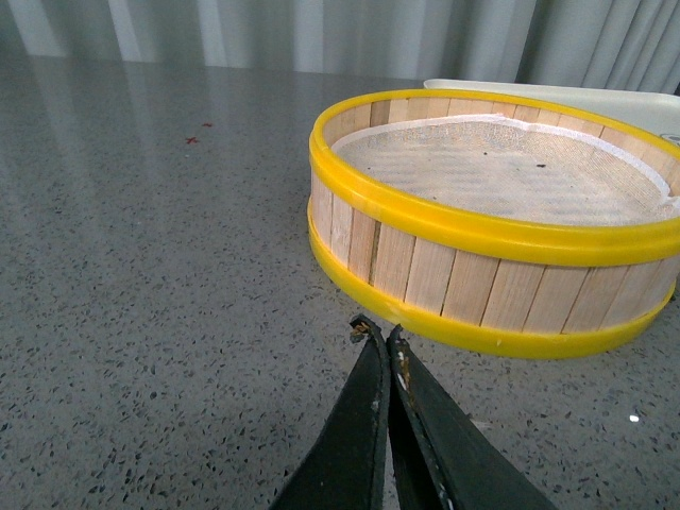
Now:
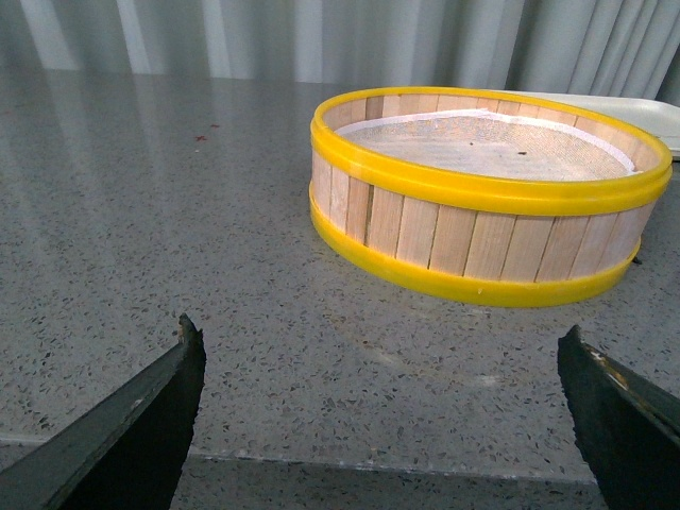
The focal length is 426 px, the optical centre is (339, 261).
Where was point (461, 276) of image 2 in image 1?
[478, 326]
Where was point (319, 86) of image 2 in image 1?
[319, 77]
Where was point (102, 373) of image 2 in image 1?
[66, 452]
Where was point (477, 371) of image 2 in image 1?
[498, 447]
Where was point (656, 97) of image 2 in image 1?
[676, 89]
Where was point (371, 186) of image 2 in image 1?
[377, 222]
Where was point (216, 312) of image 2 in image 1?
[201, 367]
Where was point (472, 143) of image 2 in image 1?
[486, 153]
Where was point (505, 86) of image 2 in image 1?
[516, 76]
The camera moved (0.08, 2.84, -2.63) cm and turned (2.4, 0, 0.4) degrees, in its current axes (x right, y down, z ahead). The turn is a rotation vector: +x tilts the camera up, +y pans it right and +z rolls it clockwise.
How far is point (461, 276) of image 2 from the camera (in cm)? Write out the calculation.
In image 1: (478, 326)
Lens distortion: small
With the camera's turn undone = (478, 326) rotated by (-2.4, 0, -0.4) degrees = (480, 343)
Parallax in y = 343 - 276 = 67 px
Pixels from centre = 343 - 261 = 82 px
Depth = (focal length * move down - pixels from centre * move ahead) / parallax = (426 * 2.84 - 82 * (-2.63)) / 67 = (1209.84 - (-215.66)) / 67 = 1425.5 / 67 = 21.3 cm
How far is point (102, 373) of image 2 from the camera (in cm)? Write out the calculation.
In image 1: (66, 452)
Lens distortion: small
With the camera's turn undone = (66, 452) rotated by (-2.4, 0, -0.4) degrees = (62, 476)
Parallax in y = 476 - 373 = 103 px
Pixels from centre = 476 - 261 = 215 px
Depth = (focal length * move down - pixels from centre * move ahead) / parallax = (426 * 2.84 - 215 * (-2.63)) / 103 = (1209.84 - (-565.45)) / 103 = 1775.29 / 103 = 17.2 cm
